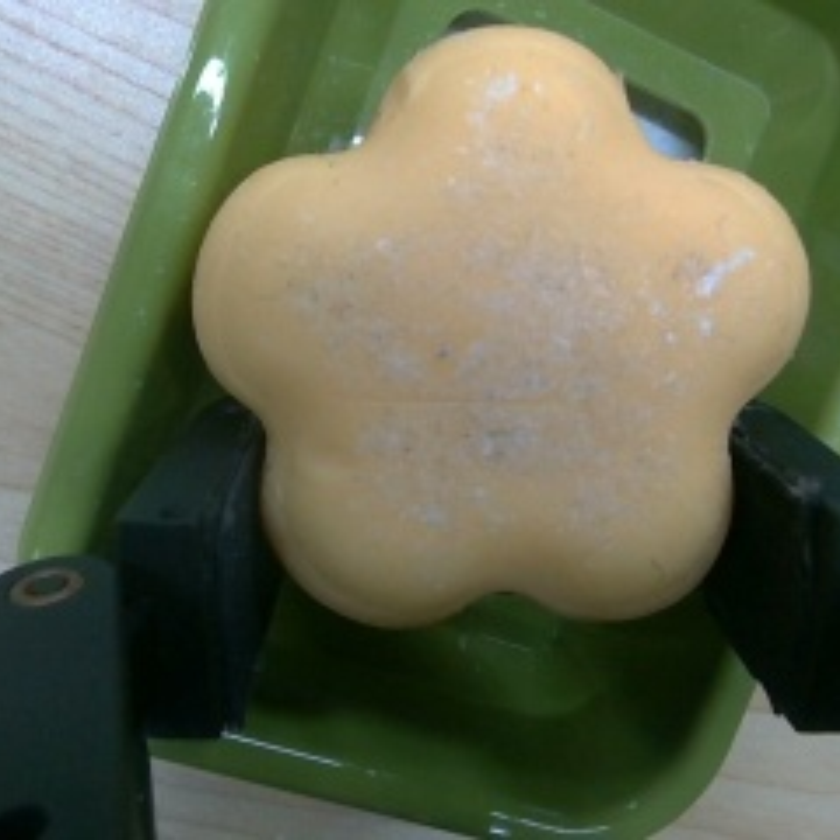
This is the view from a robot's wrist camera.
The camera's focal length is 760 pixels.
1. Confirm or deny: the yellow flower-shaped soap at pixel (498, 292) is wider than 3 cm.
Yes.
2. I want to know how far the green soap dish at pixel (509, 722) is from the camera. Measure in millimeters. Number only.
115
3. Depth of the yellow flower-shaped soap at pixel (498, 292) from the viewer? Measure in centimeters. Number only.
7.2
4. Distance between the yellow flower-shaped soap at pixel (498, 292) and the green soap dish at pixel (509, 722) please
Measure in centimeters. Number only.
7.3
